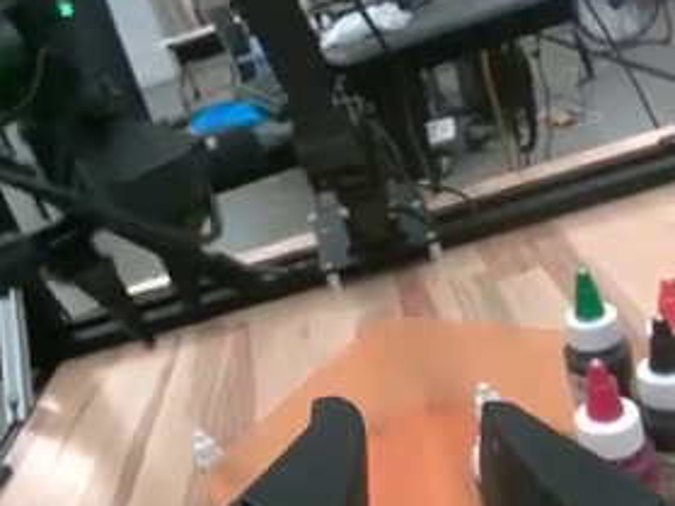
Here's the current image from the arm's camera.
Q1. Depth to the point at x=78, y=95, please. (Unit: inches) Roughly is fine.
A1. approximately 16 inches

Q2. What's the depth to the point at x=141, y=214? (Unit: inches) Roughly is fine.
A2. approximately 17 inches

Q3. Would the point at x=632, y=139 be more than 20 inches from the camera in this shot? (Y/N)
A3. Y

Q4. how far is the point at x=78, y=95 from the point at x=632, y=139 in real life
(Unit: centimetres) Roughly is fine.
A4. approximately 68 centimetres

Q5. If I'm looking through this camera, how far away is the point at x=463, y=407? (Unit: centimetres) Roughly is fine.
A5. approximately 52 centimetres

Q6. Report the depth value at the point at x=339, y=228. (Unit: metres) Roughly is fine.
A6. approximately 0.85 metres

